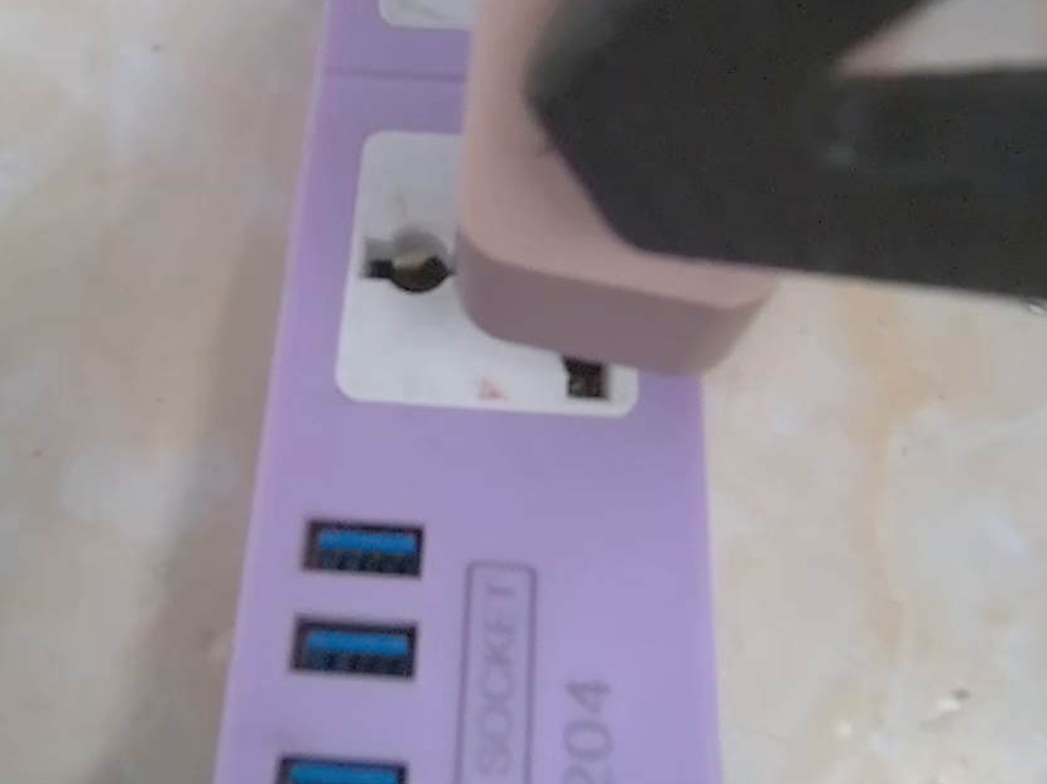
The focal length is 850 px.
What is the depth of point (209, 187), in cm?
13.2
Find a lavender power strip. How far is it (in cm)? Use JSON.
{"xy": [450, 702], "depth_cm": 7.6}
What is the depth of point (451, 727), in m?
0.076
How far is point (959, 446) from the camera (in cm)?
12.1
